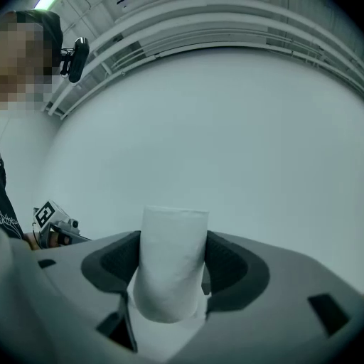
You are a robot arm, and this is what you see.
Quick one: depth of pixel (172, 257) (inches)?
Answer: ~2.9 in
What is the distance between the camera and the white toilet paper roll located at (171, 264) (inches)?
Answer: ~2.9 in
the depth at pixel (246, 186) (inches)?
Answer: ~10.1 in
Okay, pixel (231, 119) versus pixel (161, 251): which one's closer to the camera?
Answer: Pixel (161, 251)
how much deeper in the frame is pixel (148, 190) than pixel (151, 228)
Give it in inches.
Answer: ~9.4 in
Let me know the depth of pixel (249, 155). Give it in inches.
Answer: ~10.9 in
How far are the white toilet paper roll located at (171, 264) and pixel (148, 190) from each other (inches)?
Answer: ~10.3 in
